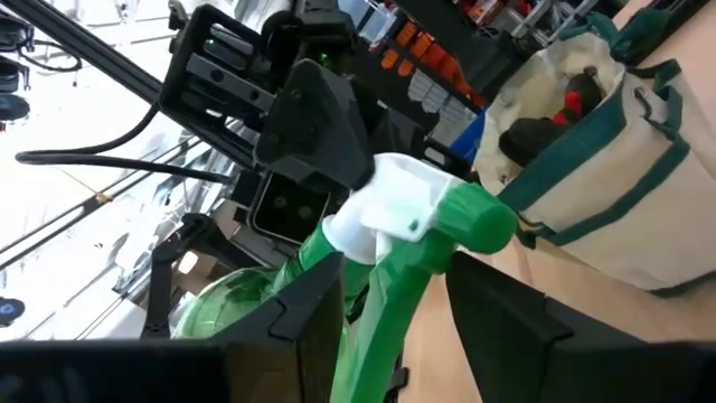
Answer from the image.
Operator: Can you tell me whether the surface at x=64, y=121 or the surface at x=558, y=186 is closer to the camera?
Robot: surface at x=558, y=186
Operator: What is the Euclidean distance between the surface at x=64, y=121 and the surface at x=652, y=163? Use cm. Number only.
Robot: 371
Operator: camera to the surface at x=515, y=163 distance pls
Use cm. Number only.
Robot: 31
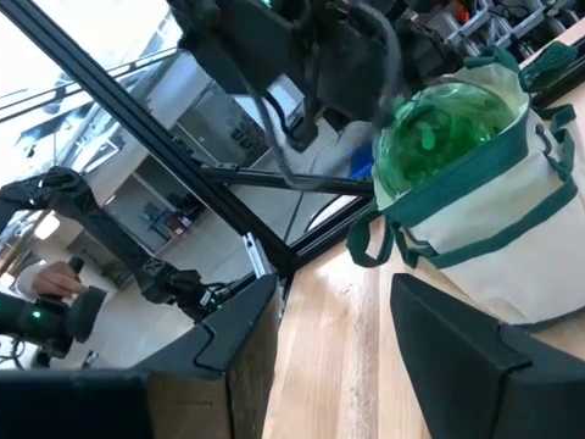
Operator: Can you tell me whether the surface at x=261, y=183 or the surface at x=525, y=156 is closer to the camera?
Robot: surface at x=525, y=156
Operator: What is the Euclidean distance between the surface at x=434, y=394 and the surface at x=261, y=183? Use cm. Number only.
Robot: 54
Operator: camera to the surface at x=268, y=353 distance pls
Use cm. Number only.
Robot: 9
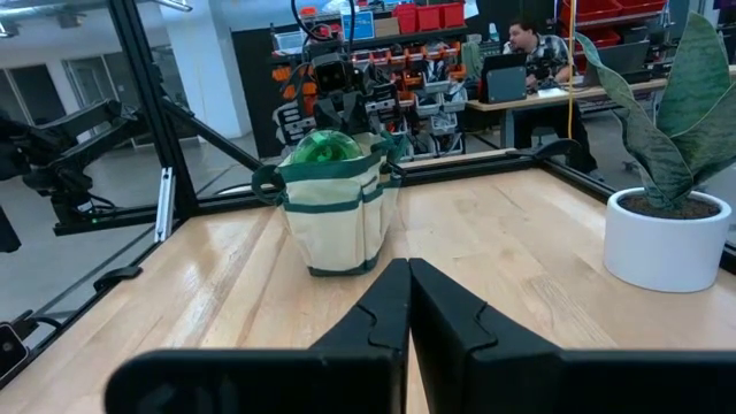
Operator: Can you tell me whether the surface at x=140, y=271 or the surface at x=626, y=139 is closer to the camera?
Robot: surface at x=626, y=139
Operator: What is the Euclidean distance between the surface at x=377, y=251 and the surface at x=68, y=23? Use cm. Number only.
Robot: 576
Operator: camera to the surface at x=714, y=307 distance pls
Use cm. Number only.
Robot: 33
